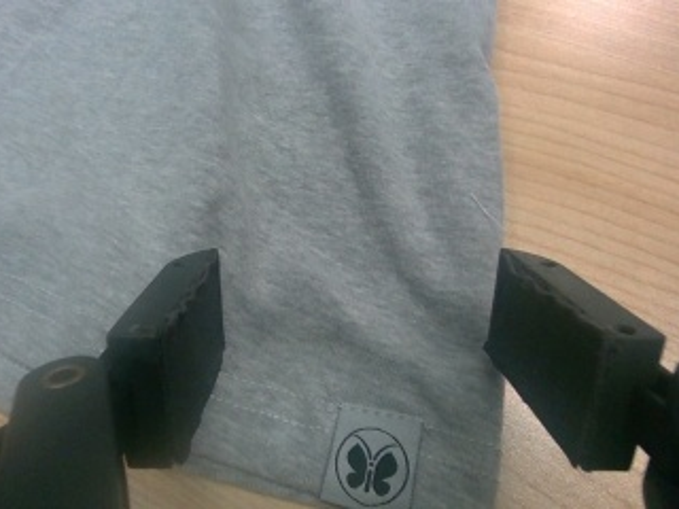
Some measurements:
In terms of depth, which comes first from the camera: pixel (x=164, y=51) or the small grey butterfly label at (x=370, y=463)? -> the small grey butterfly label at (x=370, y=463)
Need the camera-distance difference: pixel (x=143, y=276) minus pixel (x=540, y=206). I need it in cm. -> -2.8 cm
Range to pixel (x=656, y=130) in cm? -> 15.1 cm
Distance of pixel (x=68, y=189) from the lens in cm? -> 12.8 cm
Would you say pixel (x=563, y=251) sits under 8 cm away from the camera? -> no
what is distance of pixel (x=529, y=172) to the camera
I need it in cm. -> 14.4 cm
